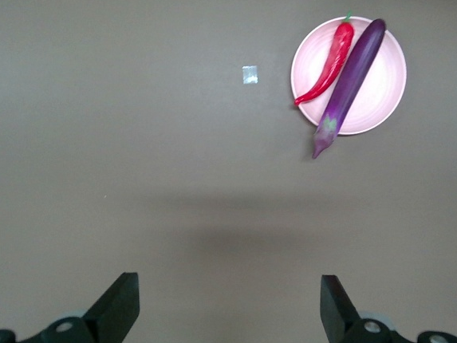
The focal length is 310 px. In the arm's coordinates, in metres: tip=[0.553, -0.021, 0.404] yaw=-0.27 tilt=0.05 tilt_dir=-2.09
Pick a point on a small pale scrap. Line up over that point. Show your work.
Small pale scrap: at (250, 76)
Spot straight below the gripper: (247, 167)
Error right in the image ~ 0.008 m
Error up in the image ~ 0.161 m
Image right, in the arm's axes = (cos(yaw), sin(yaw)) = (cos(-0.27), sin(-0.27)) = (0.964, -0.267)
Image up, in the arm's axes = (-sin(yaw), cos(yaw)) = (0.267, 0.964)
Move = error right * image right + error up * image up = 0.008 * (0.964, -0.267) + 0.161 * (0.267, 0.964) = (0.051, 0.153) m
Target = tip + move = (0.553, -0.021) + (0.051, 0.153) = (0.604, 0.132) m
Distance to move = sqrt(0.051**2 + 0.153**2) = 0.161 m
Lined up before the move (within 0.02 m)? 0.161 >= 0.02, so no
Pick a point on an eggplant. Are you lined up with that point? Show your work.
Eggplant: at (360, 60)
Spot straight below the gripper: (247, 167)
Error right in the image ~ 0.188 m
Error up in the image ~ 0.178 m
Image right, in the arm's axes = (cos(yaw), sin(yaw)) = (cos(-0.27), sin(-0.27)) = (0.964, -0.267)
Image up, in the arm's axes = (-sin(yaw), cos(yaw)) = (0.267, 0.964)
Move = error right * image right + error up * image up = 0.188 * (0.964, -0.267) + 0.178 * (0.267, 0.964) = (0.229, 0.121) m
Target = tip + move = (0.553, -0.021) + (0.229, 0.121) = (0.782, 0.100) m
Distance to move = sqrt(0.229**2 + 0.121**2) = 0.259 m
Lined up (within 0.02 m)? 0.259 >= 0.02, so no
